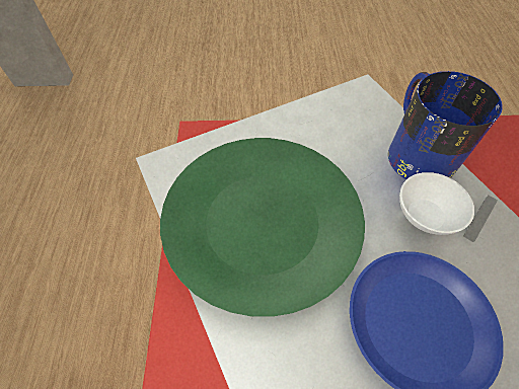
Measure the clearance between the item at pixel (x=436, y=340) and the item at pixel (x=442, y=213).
approx. 1.0 inches
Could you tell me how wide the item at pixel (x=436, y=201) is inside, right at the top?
approx. 3.3 inches
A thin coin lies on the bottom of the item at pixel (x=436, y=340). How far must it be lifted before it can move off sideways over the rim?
approx. 0.6 inches
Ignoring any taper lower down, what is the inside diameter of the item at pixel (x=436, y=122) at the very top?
approx. 3.7 inches
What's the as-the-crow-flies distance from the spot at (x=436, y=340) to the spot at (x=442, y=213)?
approx. 6.4 inches
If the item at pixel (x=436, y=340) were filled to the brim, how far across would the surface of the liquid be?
approx. 5.9 inches
